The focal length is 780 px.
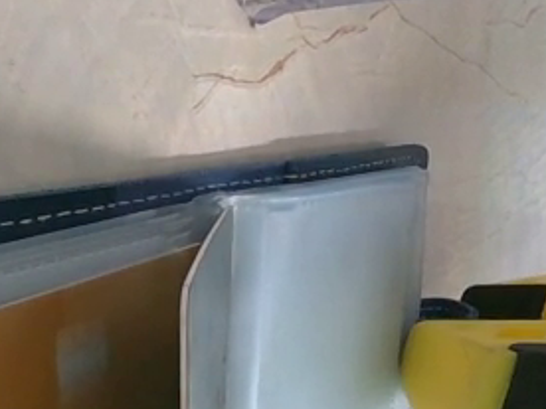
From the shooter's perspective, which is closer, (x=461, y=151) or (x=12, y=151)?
(x=12, y=151)

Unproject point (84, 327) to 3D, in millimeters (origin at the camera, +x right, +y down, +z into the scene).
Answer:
(-25, 16, 101)

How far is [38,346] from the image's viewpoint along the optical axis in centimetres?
9.5

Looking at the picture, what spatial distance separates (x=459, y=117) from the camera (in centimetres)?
22.0

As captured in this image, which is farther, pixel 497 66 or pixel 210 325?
pixel 497 66

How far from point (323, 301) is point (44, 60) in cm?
7.4

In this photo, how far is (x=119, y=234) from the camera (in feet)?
0.36

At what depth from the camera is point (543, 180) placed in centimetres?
29.0

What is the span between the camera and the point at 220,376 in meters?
0.13

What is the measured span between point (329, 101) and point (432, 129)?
52 millimetres

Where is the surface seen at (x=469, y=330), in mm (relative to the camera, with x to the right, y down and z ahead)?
(40, 26, 163)

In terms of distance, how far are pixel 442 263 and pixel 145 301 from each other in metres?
0.13

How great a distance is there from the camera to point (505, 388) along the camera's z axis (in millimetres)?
147

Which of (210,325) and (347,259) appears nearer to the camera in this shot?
(210,325)

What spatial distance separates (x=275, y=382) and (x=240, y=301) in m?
0.02

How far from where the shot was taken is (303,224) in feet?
0.47

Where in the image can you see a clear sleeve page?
[295, 348]

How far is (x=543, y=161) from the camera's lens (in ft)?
0.94
